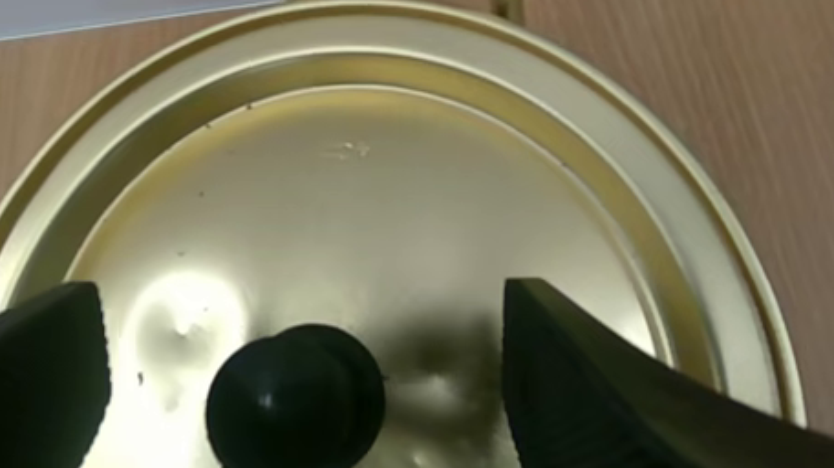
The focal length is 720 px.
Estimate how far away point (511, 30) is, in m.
0.15
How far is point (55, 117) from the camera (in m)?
0.25
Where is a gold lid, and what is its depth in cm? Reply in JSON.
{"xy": [386, 178], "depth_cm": 15.2}
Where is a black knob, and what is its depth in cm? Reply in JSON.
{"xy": [297, 404], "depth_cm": 11.3}
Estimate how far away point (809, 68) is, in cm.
21.3
